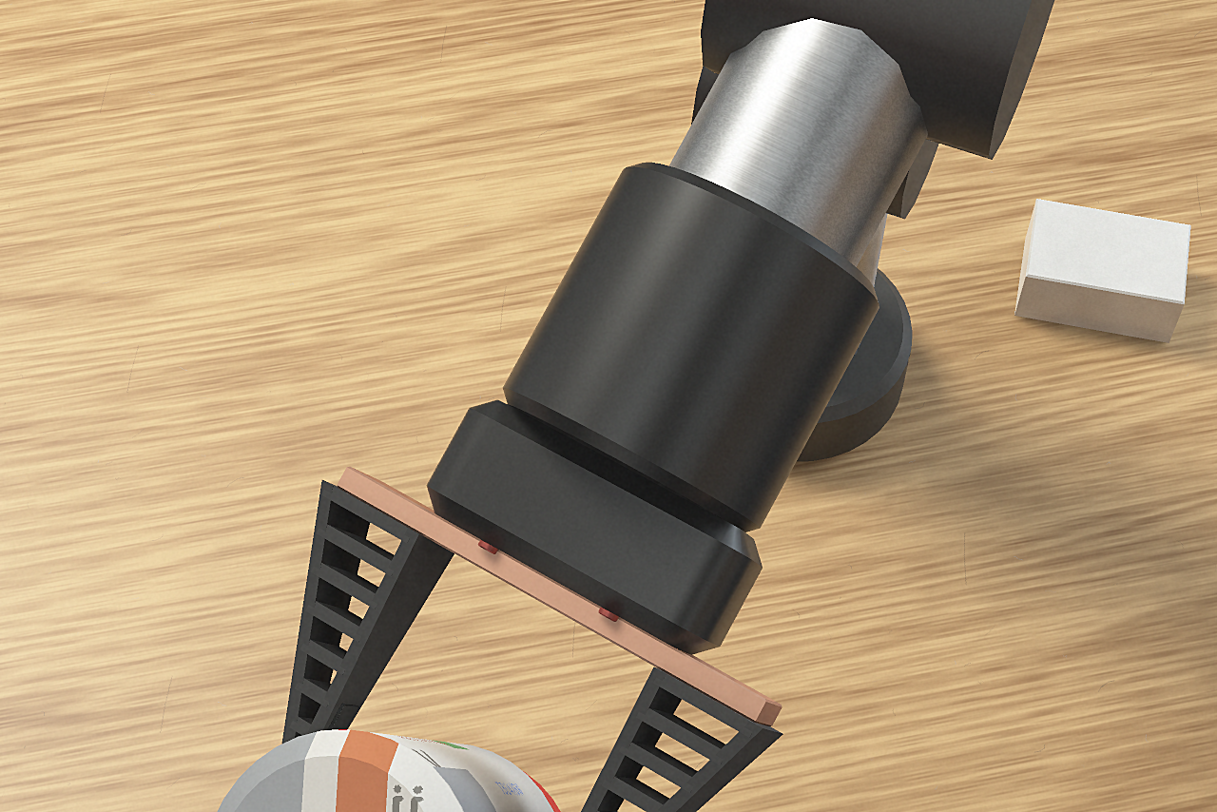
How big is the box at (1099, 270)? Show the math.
Real size ≈ 6.5 cm
Endpoints: (1023, 257), (1185, 285)
Size in the image = √((1185 − 1023)² + (285 − 257)²) = 164 px
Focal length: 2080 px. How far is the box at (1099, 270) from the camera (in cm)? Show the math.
Distance = focal length × real size ÷ size in the image = 2080 × 6.5 ÷ 164 = 82.4 cm
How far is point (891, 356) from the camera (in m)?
0.802
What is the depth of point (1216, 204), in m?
0.890
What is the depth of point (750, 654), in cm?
76.9
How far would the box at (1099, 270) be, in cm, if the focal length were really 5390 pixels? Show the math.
Distance = focal length × real size ÷ size in the image = 5390 × 6.5 ÷ 164 = 213.6 cm
